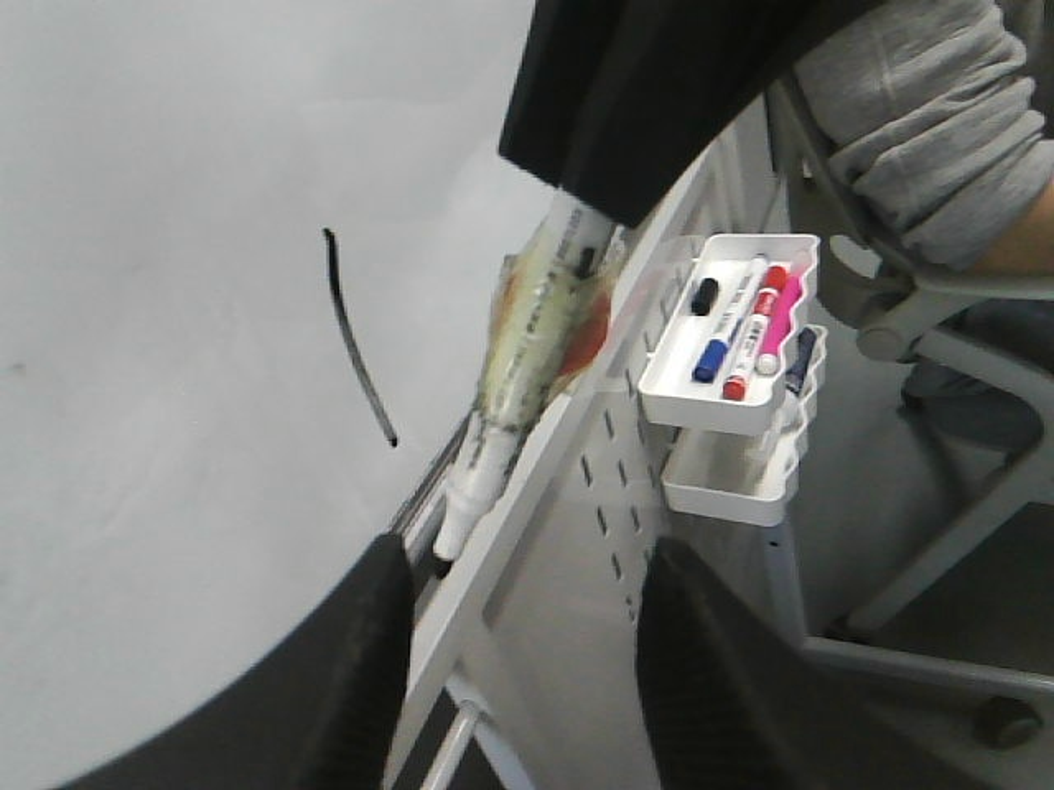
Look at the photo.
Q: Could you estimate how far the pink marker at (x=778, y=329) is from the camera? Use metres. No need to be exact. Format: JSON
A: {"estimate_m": 0.56}
